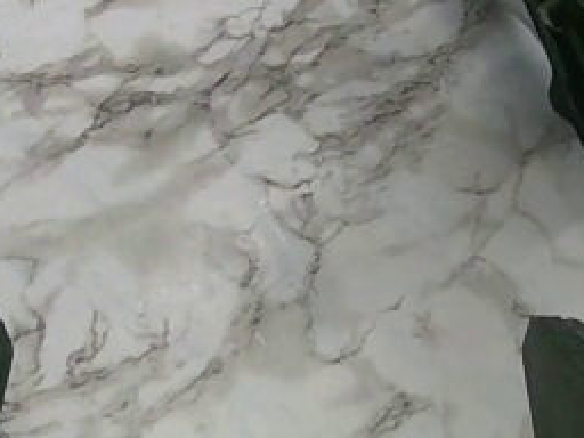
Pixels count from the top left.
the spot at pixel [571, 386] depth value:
0.124 m
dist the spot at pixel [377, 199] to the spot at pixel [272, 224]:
0.061 m
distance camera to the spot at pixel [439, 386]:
0.445 m
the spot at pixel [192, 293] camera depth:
0.420 m
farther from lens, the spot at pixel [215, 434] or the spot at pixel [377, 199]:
The spot at pixel [377, 199]
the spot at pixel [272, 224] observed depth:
0.445 m
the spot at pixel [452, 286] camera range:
0.466 m
